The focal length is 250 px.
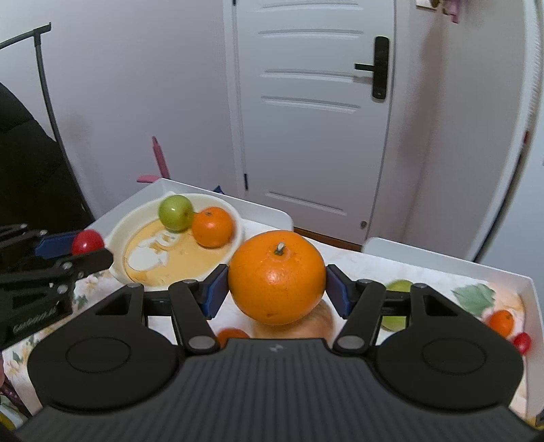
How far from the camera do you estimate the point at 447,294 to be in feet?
0.845

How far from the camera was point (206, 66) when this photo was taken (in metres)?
1.033

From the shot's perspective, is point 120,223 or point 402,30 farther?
point 402,30

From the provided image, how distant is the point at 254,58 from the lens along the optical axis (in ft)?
3.551

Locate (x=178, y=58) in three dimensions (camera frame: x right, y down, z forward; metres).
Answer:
(-0.406, -0.647, 0.874)

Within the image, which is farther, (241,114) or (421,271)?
(241,114)

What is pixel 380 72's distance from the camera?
0.853m

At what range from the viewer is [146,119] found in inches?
33.46

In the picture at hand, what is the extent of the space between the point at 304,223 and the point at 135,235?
1209 mm

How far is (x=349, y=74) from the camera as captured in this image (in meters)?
0.936

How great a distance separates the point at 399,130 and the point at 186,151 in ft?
3.142

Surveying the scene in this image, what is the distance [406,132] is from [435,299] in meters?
1.082

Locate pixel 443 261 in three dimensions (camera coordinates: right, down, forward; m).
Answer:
(0.216, 0.064, 0.270)

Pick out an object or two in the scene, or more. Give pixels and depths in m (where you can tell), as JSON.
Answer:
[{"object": "green fruit", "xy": [396, 321], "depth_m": 0.210}, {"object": "plate", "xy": [117, 238], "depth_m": 0.323}, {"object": "big orange", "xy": [277, 276], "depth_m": 0.119}, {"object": "small red fruit", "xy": [522, 342]}]

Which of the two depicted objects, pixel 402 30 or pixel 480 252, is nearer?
pixel 480 252

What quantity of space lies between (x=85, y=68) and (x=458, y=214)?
1.084 m

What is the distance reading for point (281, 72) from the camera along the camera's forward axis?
1.067m

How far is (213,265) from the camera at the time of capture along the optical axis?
1.033ft
